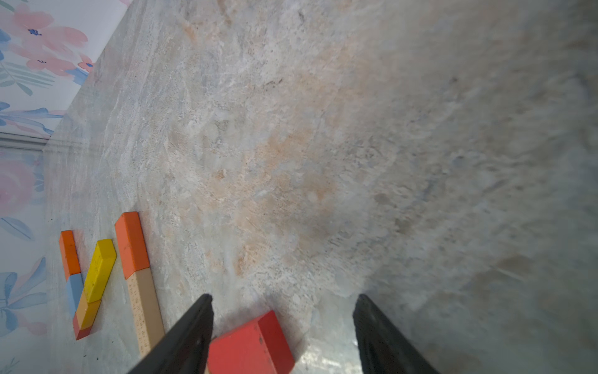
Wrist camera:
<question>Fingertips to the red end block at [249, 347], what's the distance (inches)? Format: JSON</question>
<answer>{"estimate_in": 1.9}</answer>
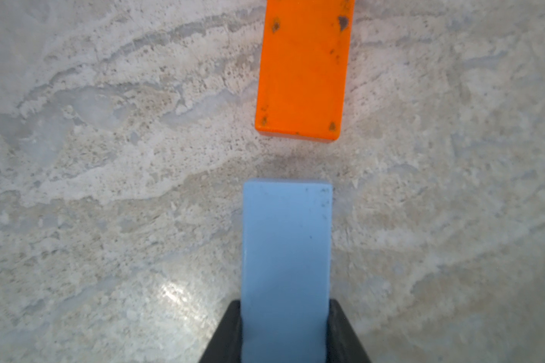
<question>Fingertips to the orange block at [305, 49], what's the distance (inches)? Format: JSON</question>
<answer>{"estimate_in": 3.5}</answer>
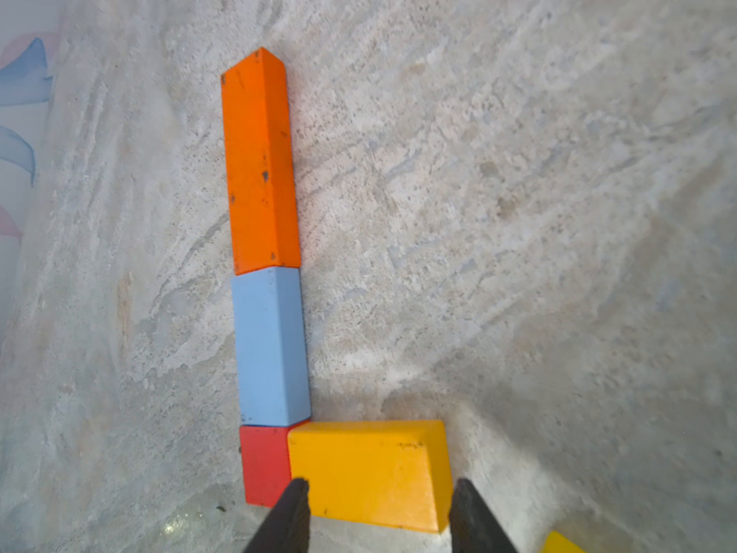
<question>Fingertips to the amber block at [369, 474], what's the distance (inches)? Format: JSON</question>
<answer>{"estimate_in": 1.2}</answer>
